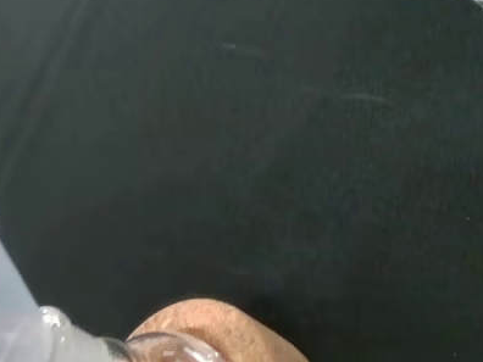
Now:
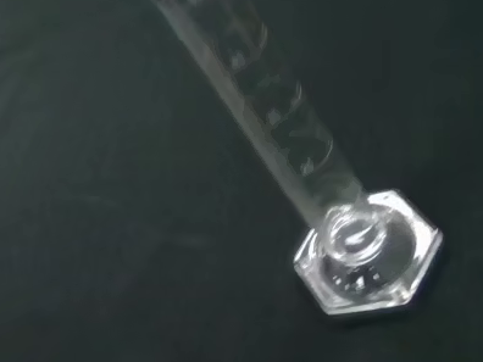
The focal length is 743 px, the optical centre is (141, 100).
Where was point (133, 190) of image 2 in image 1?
[277, 32]
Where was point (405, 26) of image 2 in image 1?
out of view
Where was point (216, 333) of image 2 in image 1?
[398, 213]
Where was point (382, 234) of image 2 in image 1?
out of view
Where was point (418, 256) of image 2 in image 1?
out of view
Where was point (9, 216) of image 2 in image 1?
[130, 68]
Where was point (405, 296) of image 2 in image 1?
out of view
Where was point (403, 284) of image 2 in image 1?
out of view
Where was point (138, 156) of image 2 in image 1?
out of view
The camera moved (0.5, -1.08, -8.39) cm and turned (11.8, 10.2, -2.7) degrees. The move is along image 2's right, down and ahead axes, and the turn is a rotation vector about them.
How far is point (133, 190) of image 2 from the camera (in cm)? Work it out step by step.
Same point in image 1: (277, 32)
Lens distortion: small
Without the rotation = (277, 32) rotated by (-11.8, -10.2, 2.7) degrees = (142, 189)
Parallax in x = 142 - 133 = 9 px, too small to triangulate
Depth: about 44.1 cm
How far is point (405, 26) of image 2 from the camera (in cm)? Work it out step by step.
Same point in image 1: out of view, so can't triangulate
Depth: about 40.9 cm
